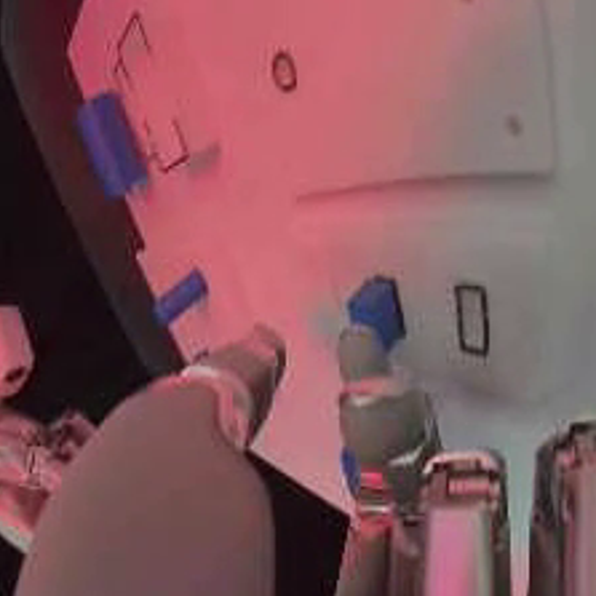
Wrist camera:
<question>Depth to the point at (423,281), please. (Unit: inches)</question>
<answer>5.3</answer>
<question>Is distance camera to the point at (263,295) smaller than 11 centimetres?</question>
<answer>No</answer>
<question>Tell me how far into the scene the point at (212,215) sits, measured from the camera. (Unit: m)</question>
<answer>0.225</answer>
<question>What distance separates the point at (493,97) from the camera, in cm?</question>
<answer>9.0</answer>
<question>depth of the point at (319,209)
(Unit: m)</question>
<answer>0.162</answer>
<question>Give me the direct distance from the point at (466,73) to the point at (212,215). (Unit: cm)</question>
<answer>16.6</answer>
